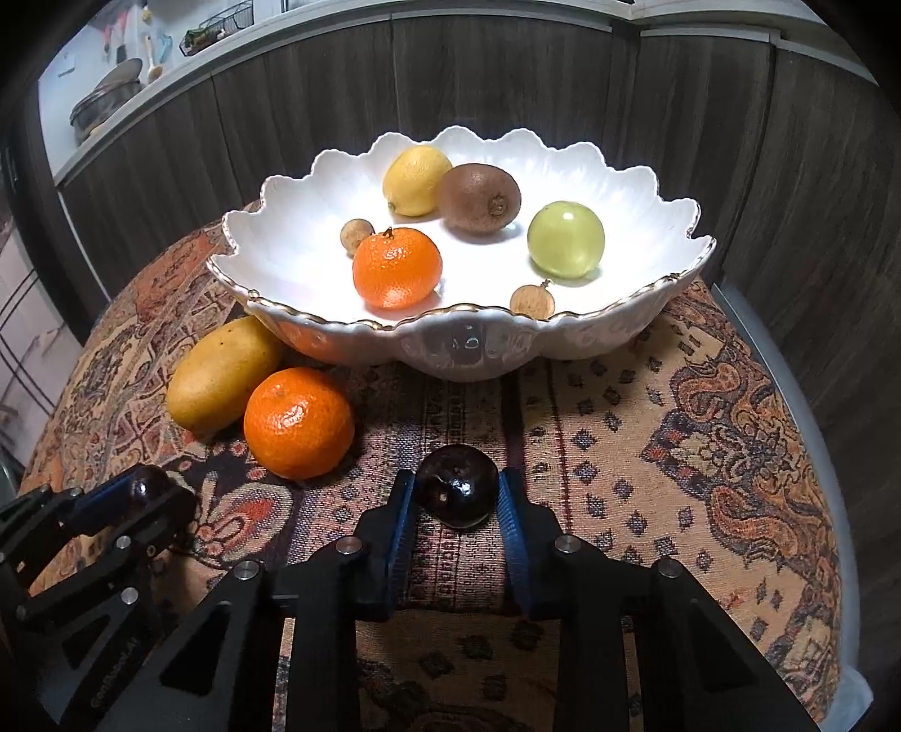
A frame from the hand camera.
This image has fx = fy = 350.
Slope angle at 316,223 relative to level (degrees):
49
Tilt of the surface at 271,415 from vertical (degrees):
71
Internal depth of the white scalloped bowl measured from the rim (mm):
63
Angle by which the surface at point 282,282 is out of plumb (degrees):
37
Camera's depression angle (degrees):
48
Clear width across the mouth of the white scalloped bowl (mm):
275
